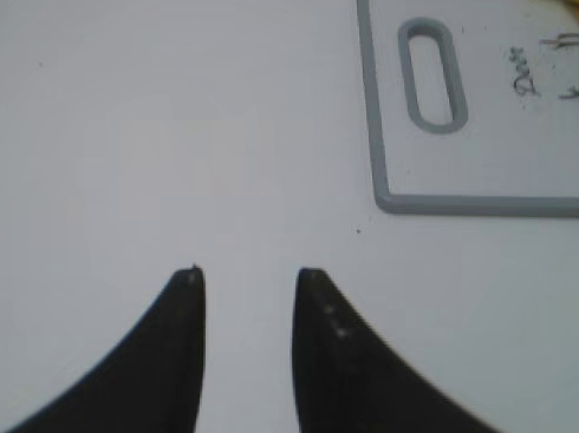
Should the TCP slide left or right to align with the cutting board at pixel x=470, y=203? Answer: right
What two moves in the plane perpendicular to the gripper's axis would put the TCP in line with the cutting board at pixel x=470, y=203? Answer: right by 14.4 centimeters, down by 8.4 centimeters
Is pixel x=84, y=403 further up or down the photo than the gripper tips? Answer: down
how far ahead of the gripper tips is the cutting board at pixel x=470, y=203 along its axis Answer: about 23.7 centimeters
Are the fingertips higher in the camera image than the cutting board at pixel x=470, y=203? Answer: no
